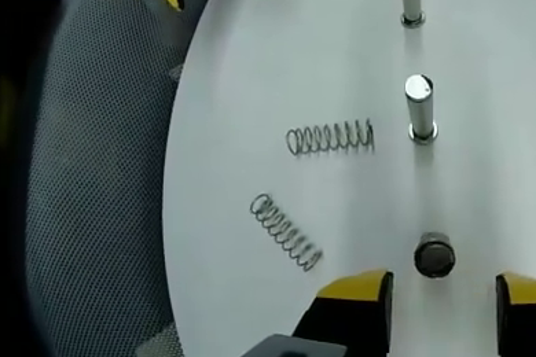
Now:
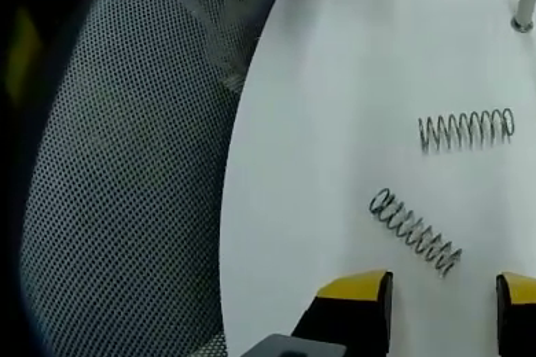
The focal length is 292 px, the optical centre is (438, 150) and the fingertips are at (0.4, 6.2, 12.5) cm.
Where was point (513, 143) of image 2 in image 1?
[377, 151]
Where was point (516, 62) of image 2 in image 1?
[397, 63]
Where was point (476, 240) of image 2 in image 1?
[341, 242]
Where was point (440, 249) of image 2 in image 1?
[304, 248]
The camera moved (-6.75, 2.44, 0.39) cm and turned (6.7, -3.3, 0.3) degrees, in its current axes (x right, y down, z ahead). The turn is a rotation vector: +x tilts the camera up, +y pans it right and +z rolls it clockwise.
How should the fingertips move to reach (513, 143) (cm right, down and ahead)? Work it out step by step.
Same point in image 1: (377, 151)
Lens distortion: small
Corrected for the turn = (377, 151) rotated by (-6.7, 3.3, -0.3) degrees = (394, 185)
Disparity in x = 394 − 513 = -119 px
Pixels from centre = 394 − 438 = -44 px
Depth = (focal length × move right − pixels from centre × move ahead) ÷ disparity = (292 × (-6.75) − (-44) × 0.39) ÷ (-119) = (-1971 − (-17.16)) ÷ (-119) = -1953.84 ÷ (-119) = 16.4 cm
Right of the camera = (x − centre x) × depth ÷ focal length = (513 − 438) × 16.4 ÷ 292 = 4.2 cm
Down from the camera = (y − centre y) × depth ÷ focal length = (143 − 150) × 16.4 ÷ 292 = -0.4 cm
Offset = (right, down, depth) − fingertips = (4.2, -0.4, 16.4) − (0.4, 6.2, 12.5) = (3.8, -6.6, 3.9) cm
Between the fingers? no
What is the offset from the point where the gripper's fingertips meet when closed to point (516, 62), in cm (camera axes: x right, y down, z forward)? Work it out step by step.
Same point in image 1: (397, 63)
Lens distortion: small
Corrected for the turn = (397, 63) rotated by (-6.7, 3.3, -0.3) degrees = (415, 100)
Disparity in x = 415 − 516 = -101 px
Pixels from centre = 415 − 438 = -23 px
Depth = (focal length × move right − pixels from centre × move ahead) ÷ disparity = (292 × (-6.75) − (-23) × 0.39) ÷ (-101) = (-1971 − (-8.97)) ÷ (-101) = -1962.03 ÷ (-101) = 19.4 cm
Right of the camera ≈ 5.5 cm
Down from the camera ≈ -6.2 cm
Offset = (right, down, depth) − fingertips = (5.5, -6.2, 19.4) − (0.4, 6.2, 12.5) = (5.1, -12.4, 6.9) cm
Between the fingers? no
